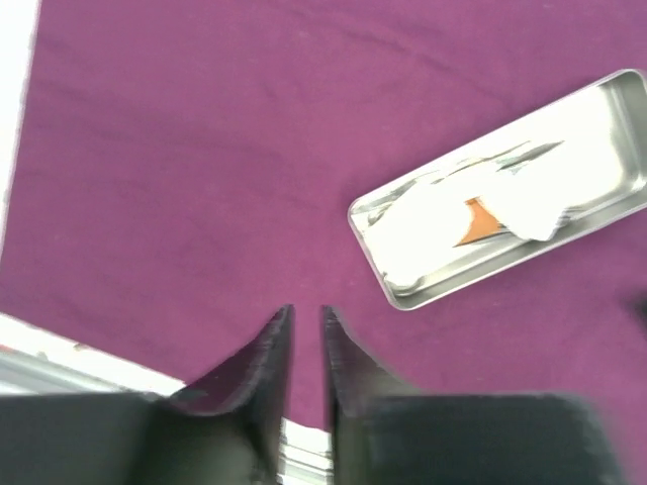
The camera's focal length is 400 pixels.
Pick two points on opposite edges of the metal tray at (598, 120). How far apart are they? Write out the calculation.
True size ≈ 9.6 cm
Edge pixels: (489, 135), (544, 250)
Apparent size = √((544 − 489)² + (250 − 135)²) = 127 px
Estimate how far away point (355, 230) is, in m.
0.29
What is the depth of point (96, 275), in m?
0.32
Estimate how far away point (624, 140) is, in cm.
26.8
